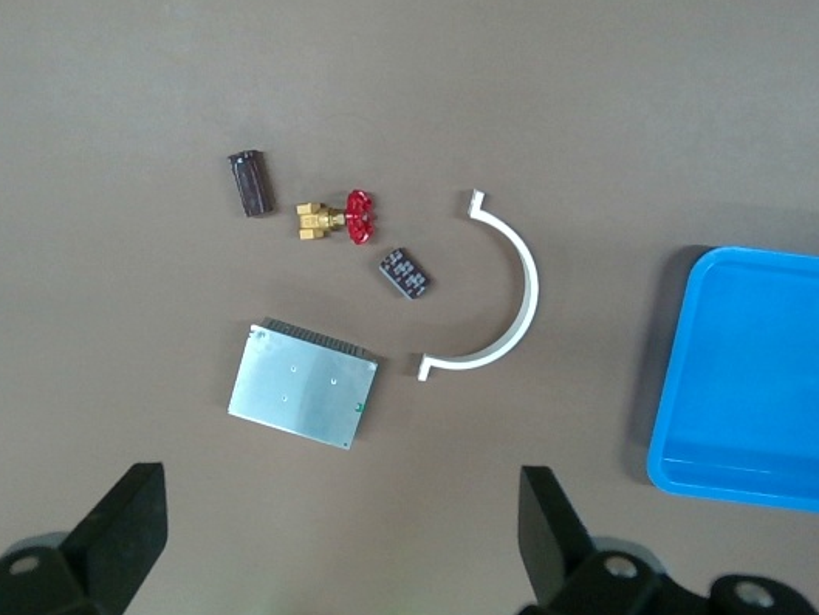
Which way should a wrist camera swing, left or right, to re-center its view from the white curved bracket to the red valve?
left
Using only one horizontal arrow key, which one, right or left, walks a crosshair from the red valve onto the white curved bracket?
right
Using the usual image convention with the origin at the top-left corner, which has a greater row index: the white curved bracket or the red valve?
the white curved bracket
